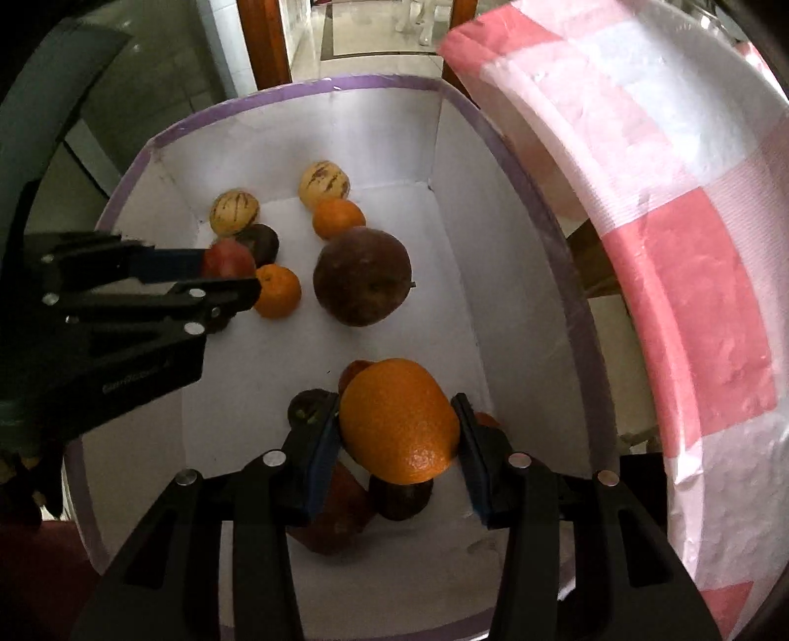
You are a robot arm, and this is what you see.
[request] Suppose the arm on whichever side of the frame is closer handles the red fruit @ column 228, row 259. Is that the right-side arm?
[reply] No
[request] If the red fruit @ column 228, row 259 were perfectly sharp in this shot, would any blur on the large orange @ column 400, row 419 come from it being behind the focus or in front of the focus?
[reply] In front of the focus
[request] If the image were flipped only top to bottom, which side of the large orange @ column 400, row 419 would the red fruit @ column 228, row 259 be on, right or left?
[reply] Left
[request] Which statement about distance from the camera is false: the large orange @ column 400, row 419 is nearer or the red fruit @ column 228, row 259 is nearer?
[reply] The red fruit is nearer
